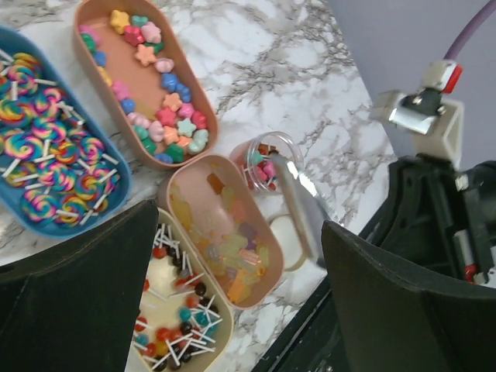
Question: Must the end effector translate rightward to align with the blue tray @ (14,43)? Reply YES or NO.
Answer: NO

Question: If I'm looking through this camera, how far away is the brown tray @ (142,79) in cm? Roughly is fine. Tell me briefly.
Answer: Roughly 36 centimetres from the viewpoint.

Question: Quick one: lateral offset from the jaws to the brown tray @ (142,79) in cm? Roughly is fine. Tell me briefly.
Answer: 12 centimetres to the left, more or less.

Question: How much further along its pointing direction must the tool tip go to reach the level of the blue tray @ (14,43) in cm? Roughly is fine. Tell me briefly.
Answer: Approximately 19 centimetres.

